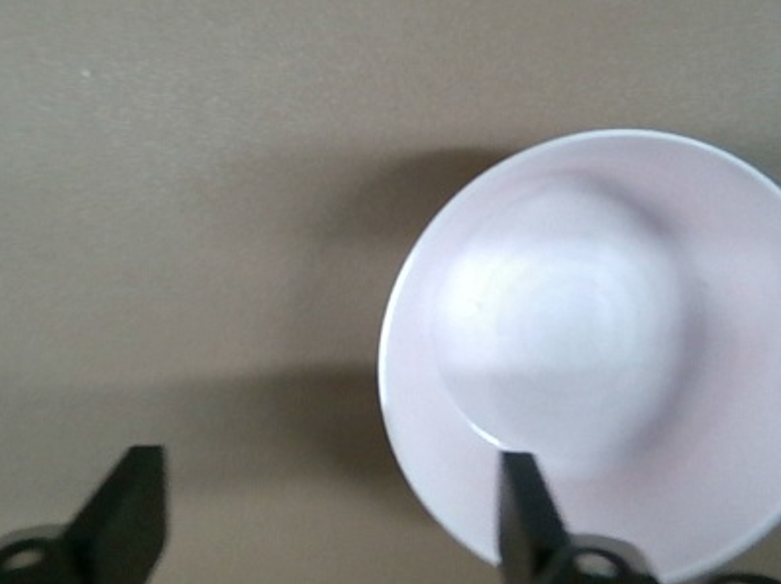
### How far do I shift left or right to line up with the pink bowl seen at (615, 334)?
8.4 centimetres to the right

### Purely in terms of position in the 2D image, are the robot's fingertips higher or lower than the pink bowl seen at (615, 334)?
lower

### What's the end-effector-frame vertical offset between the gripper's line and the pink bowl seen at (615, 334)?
2.1 centimetres up

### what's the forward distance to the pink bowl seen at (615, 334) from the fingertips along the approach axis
7.5 centimetres

